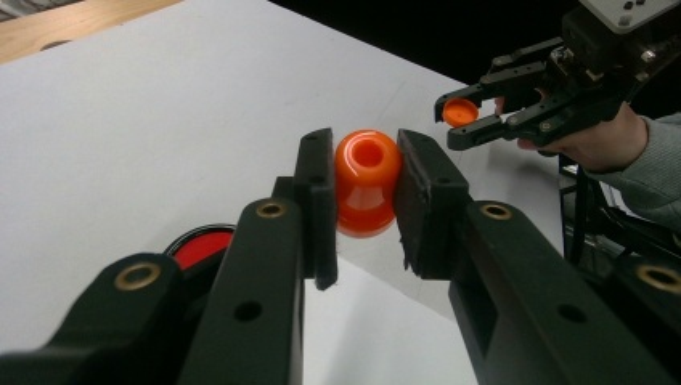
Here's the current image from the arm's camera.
Find the distance between pixel (x=32, y=177) and the camera. Answer in cm. A rough figure will do. Number only.
23
Quick sanity check: pixel (x=77, y=214) more than 43 cm out from the camera? (Y/N)
N.
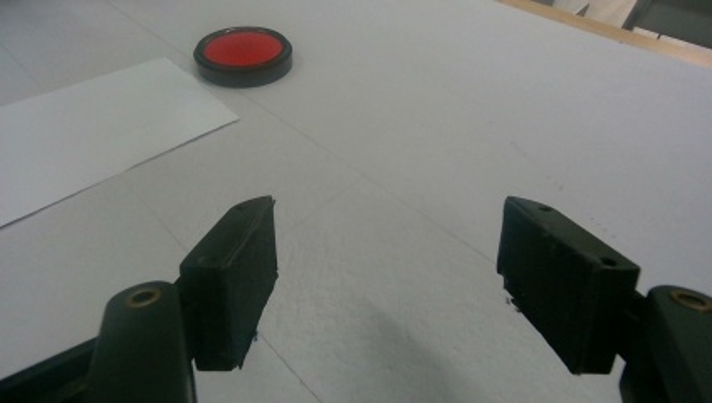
Find the distance between pixel (x=689, y=79) and the camera. Answer in cm. A rough figure will do. Number only.
29
Quick sanity check: pixel (x=430, y=313) more than 30 cm out from the camera? (Y/N)
N.
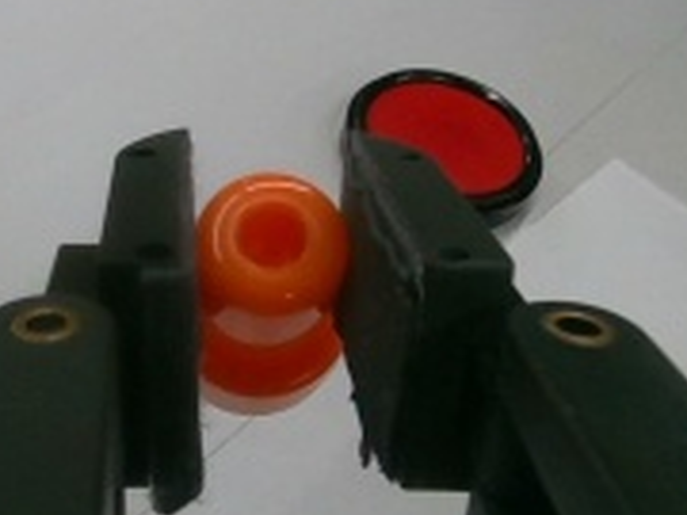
Find the distance between pixel (x=211, y=85) and the camera. Answer in cm. A rough figure will do. Number only.
30
Quick sanity check: pixel (x=169, y=108) more than 22 cm out from the camera? (Y/N)
Y.
